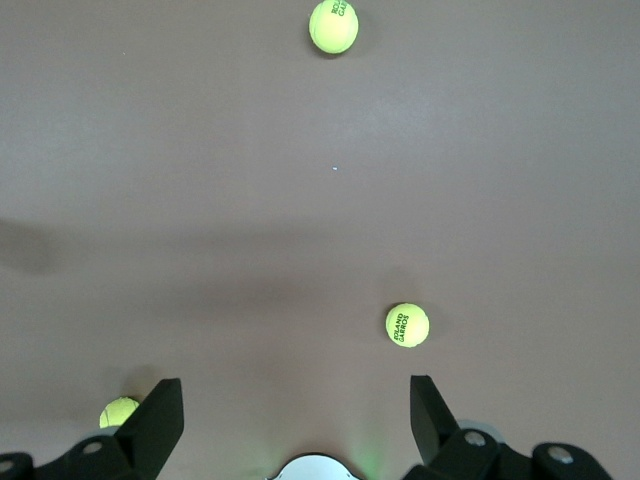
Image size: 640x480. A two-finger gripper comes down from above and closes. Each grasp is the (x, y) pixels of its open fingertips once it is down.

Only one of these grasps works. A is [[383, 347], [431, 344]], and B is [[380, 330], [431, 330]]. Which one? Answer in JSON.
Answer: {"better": "B", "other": "slips"}

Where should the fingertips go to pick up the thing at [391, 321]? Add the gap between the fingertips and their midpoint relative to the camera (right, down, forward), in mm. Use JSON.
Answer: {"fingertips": [[381, 333], [430, 311]], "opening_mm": 86, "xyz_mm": [136, 132, 627]}

